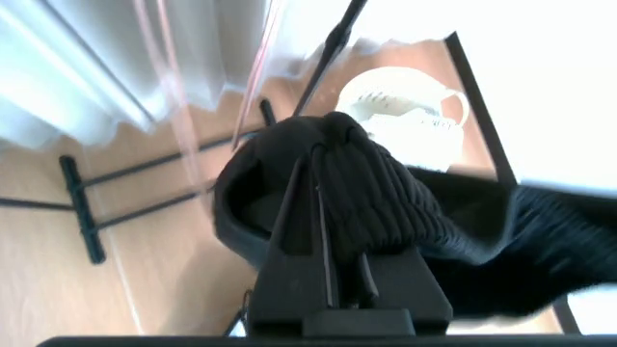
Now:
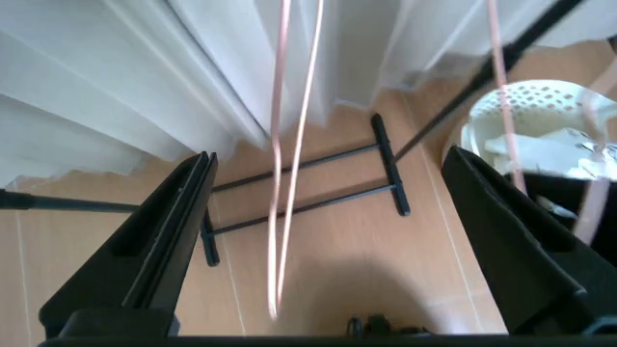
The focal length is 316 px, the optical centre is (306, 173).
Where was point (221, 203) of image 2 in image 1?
[104, 196]
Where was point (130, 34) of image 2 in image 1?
out of view
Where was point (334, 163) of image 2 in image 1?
[226, 147]
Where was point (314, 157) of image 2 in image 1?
[206, 142]
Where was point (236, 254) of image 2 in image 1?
[125, 249]
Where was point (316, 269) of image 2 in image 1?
[214, 252]
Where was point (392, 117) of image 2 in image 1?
[281, 104]
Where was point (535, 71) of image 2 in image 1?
[395, 61]
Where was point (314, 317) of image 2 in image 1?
[215, 299]
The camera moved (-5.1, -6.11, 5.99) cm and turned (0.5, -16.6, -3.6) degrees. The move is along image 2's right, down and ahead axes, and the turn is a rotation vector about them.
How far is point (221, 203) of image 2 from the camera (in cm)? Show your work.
Match in image 1: (104, 196)
Lens distortion: small
Without the rotation = (104, 196) rotated by (-0.5, 16.6, 3.6) degrees = (214, 187)
Disparity in y = 187 - 203 = -16 px
Pixels from centre = 187 - 173 = 14 px
Depth = (focal length * move down - pixels from centre * move ahead) / disparity = (316 * (-6.11) - 14 * 5.99) / (-16) = (-1930.76 - 83.86) / (-16) = -2014.62 / (-16) = 125.9 cm
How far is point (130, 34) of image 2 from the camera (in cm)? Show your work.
Match in image 1: out of view, so can't triangulate
Estimated depth ~ 58.4 cm
